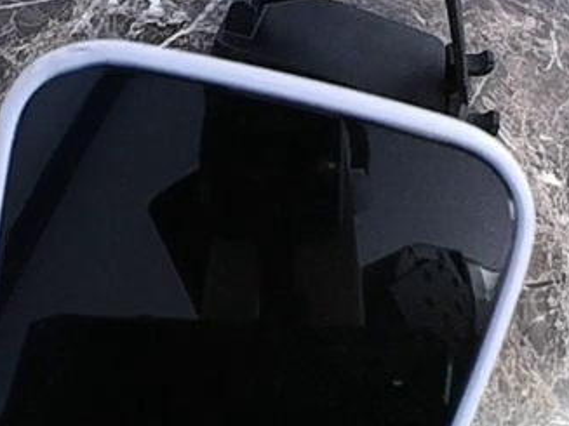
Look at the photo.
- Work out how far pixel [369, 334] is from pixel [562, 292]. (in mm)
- ~198 mm
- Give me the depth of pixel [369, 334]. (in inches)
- Somewhere near 3.2 in.
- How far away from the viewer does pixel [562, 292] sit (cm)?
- Somewhere near 24.2 cm.
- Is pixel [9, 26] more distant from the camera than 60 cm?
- no
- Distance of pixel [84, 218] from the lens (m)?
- 0.078 m.
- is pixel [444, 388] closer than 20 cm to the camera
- yes
